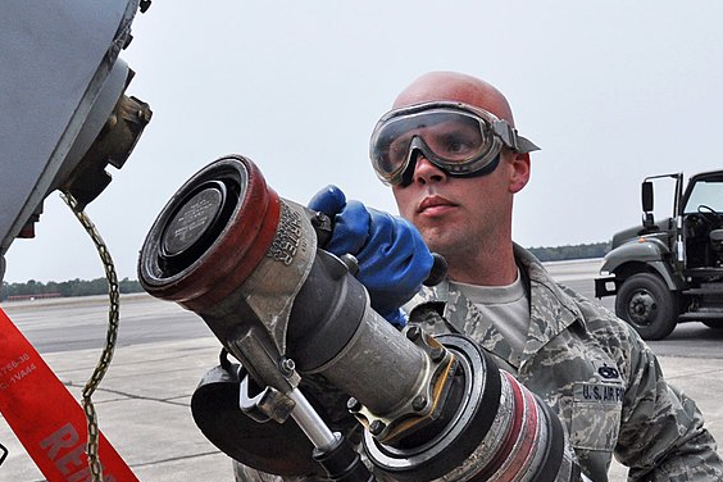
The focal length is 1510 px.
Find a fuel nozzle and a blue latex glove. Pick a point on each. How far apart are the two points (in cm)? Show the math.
Fuel nozzle: at (395, 396), depth ≈ 126.9 cm
Blue latex glove: at (376, 250), depth ≈ 139.7 cm
Offset across the image ≈ 13.6 cm
Depth offset = 139.7 - 126.9 = 12.8 cm
Distance = √(offset across the image² + depth offset²) = √(13.6² + 12.8²) = 18.7 cm
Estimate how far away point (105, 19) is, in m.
1.19
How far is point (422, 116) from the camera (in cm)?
193.5
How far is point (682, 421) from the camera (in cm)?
209.2
